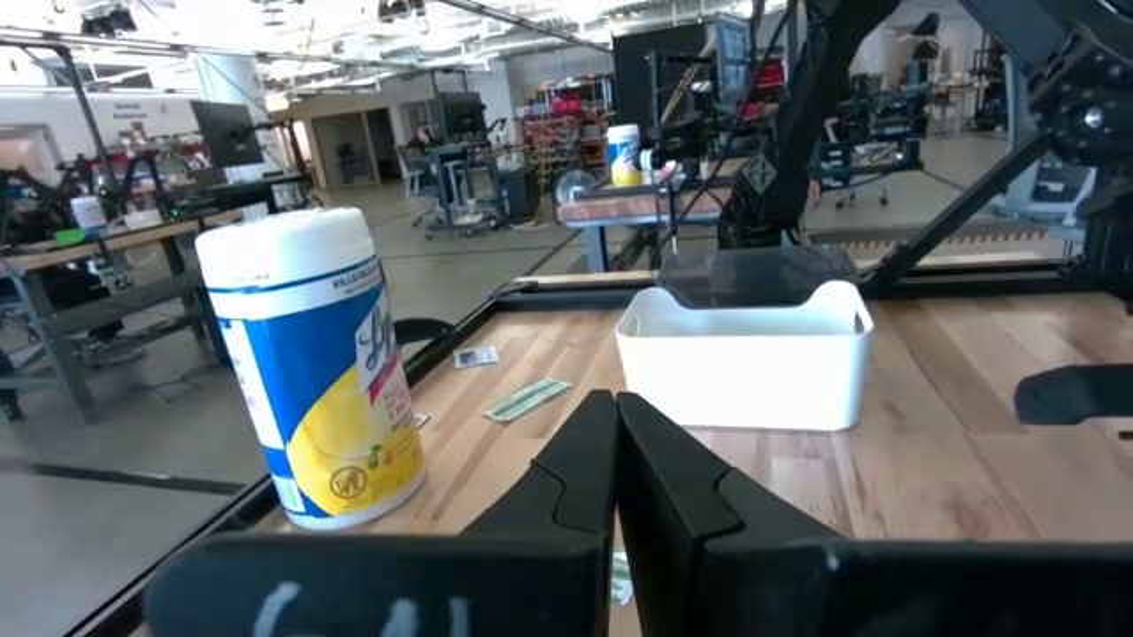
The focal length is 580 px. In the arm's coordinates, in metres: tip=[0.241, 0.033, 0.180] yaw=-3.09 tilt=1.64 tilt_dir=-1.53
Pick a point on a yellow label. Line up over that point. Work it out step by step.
Yellow label: pixel (354, 443)
Spot straight below the gripper: below the picture
Gap right in the picture ~ -0.169 m
Gap up in the picture ~ 0.244 m
Picture right, in the arm's axes = (cos(yaw), sin(yaw)) = (cos(-3.09), sin(-3.09)) = (-0.999, -0.052)
Picture up, in the arm's axes = (-sin(yaw), cos(yaw)) = (0.052, -0.999)
Move = gap right * picture right + gap up * picture up = -0.169 * (-0.999, -0.052) + 0.244 * (0.052, -0.999) = (0.182, -0.235) m
New position = tip + move = (0.241, 0.033) + (0.182, -0.235) = (0.423, -0.202) m
Length of the move = sqrt(0.182**2 + (-0.235)**2) = 0.297 m
Lined up to begin with (within 0.02 m)? 0.297 >= 0.02, so no
